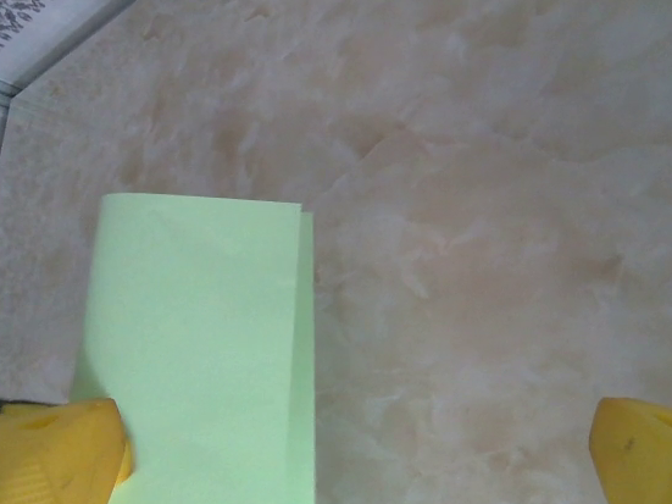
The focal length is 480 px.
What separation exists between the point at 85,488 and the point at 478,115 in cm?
21.9

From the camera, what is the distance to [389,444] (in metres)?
0.231

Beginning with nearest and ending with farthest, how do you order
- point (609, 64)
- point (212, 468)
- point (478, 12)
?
point (212, 468) < point (609, 64) < point (478, 12)

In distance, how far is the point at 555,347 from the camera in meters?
0.194

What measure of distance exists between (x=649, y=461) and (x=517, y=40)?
8.31 inches

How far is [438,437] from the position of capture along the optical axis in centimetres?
21.7

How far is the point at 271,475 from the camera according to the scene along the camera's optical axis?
0.599ft

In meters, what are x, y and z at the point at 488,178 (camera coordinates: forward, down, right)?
(0.226, -0.035, 0.073)

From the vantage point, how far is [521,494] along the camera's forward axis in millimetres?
191

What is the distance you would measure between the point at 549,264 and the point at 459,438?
0.086 m

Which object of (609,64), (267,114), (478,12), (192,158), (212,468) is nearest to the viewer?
(212,468)

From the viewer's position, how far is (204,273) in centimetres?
19.5

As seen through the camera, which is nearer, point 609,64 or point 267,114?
point 609,64

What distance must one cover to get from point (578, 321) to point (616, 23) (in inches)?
5.19

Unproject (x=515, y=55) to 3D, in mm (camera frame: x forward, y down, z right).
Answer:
(230, -97, 88)

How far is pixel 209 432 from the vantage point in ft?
0.594

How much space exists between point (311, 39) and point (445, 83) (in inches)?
4.67

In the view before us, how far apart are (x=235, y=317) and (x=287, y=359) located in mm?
26

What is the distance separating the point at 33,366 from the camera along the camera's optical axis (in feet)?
1.568

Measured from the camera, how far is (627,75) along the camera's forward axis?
0.196m

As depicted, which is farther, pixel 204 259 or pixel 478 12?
pixel 478 12

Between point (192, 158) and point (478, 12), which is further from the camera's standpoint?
point (192, 158)

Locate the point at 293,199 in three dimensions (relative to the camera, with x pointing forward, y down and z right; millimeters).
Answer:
(304, -33, -27)
